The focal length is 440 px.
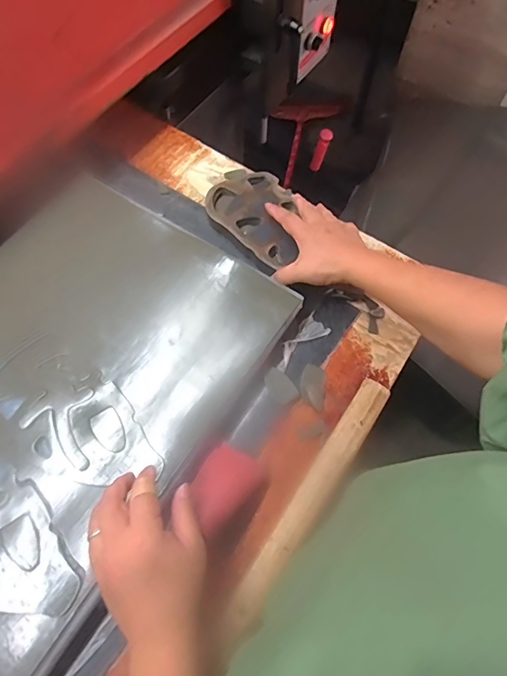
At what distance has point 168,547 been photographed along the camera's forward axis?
0.338 metres

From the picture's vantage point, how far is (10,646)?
37.0cm

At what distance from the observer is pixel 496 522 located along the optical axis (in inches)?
8.88

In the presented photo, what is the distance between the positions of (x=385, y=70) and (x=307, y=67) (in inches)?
51.86

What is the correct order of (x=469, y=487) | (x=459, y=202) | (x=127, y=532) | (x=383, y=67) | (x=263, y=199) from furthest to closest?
(x=383, y=67)
(x=459, y=202)
(x=263, y=199)
(x=127, y=532)
(x=469, y=487)

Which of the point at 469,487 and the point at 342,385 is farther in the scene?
the point at 342,385

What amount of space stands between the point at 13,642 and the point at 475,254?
1.479 m

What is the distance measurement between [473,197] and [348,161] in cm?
70.8

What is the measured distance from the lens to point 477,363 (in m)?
0.398

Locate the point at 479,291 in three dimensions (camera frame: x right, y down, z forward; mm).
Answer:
(199, -41, 384)

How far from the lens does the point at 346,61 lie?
1886mm

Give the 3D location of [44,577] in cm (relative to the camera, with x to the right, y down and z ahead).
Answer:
(-18.8, 21.5, 39.2)

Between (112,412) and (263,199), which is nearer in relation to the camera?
(112,412)

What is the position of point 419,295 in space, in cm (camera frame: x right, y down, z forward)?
(16.0, -4.1, 42.1)

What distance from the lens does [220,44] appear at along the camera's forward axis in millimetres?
738

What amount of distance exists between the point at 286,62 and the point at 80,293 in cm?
53.1

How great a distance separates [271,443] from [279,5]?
2.158ft

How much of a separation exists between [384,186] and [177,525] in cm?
134.0

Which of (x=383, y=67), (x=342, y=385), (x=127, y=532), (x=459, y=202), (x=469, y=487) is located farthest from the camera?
(x=383, y=67)

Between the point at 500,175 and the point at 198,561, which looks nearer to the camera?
the point at 198,561

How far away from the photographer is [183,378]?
473 mm

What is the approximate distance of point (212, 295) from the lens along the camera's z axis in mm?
505

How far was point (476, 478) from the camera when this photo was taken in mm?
256
